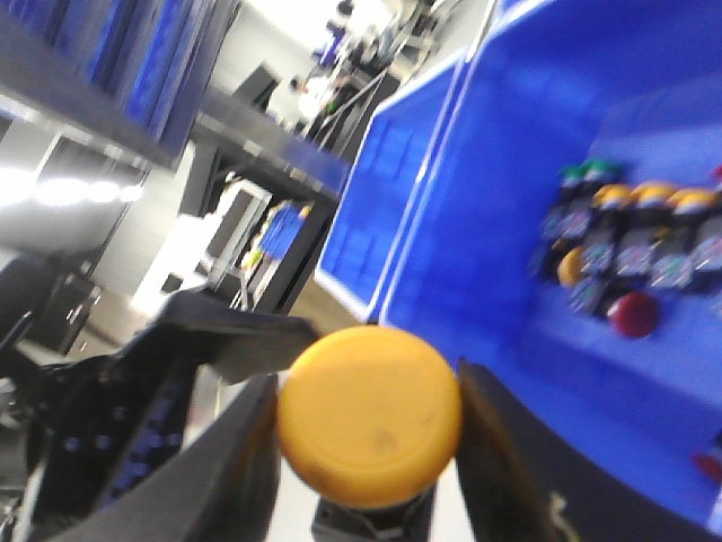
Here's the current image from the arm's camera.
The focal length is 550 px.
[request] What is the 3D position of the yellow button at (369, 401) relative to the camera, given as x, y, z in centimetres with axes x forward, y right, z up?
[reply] [10.1, 0.1, -2.6]
